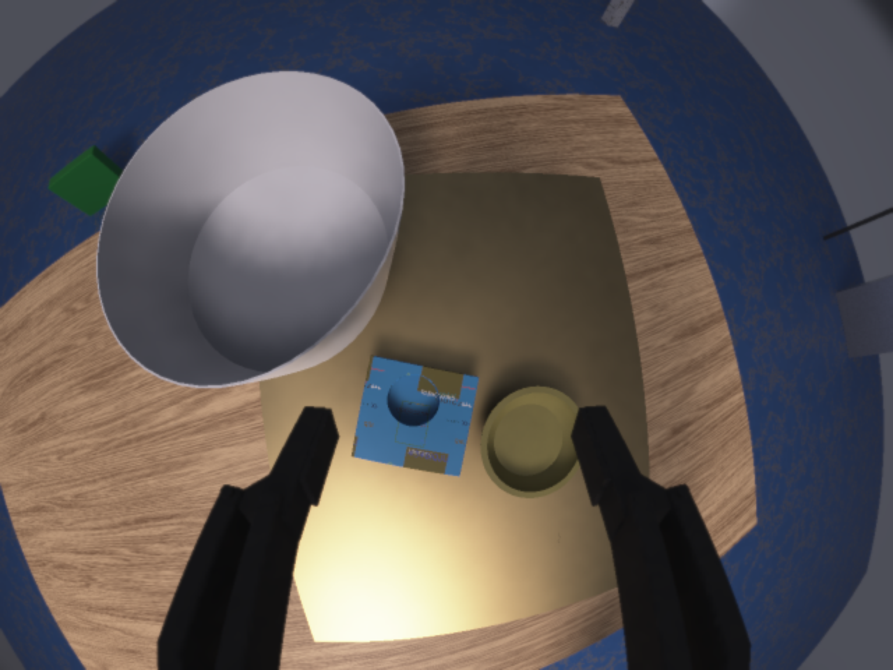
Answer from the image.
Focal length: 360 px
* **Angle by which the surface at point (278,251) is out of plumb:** 90 degrees
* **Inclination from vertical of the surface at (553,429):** 89 degrees
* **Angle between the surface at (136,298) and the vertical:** 5 degrees
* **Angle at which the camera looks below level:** 80 degrees
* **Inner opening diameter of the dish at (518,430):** 7 centimetres
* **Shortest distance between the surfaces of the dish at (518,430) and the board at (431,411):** 1 centimetre
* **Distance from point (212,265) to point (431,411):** 21 centimetres
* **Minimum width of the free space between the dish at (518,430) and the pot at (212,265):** 11 centimetres
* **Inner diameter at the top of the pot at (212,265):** 20 centimetres
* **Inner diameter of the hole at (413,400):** 4 centimetres
